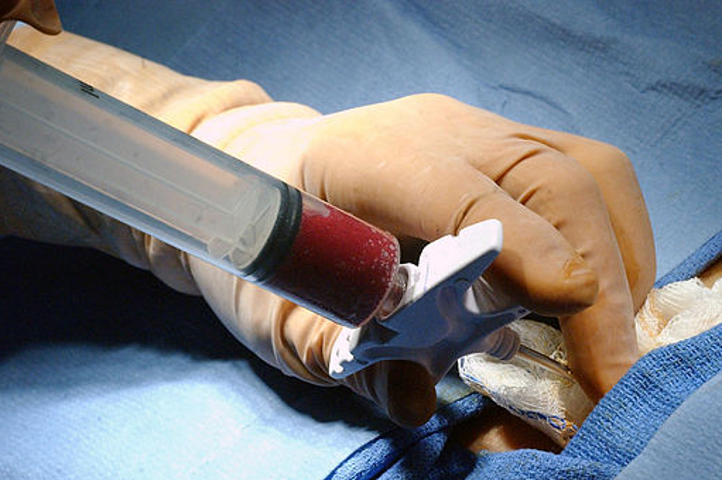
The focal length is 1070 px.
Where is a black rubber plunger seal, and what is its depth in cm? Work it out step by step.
Position in the image: (277, 236)
Endpoints: (259, 281), (297, 189)
Apparent size = sqrt((297 - 259)**2 + (281 - 189)**2) = 100 px
Physical size ~ 2.7 cm
Depth = focal length * physical size / apparent size = 1070 * 2.7 / 100 = 28.9 cm
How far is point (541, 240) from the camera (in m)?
0.293
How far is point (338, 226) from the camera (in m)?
0.292
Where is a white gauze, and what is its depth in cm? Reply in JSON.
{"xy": [563, 391], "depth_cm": 34.2}
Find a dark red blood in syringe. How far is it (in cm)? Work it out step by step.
Position in the image: (338, 264)
Endpoints: (297, 235), (383, 298)
Apparent size = sqrt((383 - 297)**2 + (298 - 235)**2) = 107 px
Physical size ~ 2.9 cm
Depth = focal length * physical size / apparent size = 1070 * 2.9 / 107 = 29.0 cm
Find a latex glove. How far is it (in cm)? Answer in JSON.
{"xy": [380, 188], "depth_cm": 33.4}
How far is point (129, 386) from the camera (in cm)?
41.7
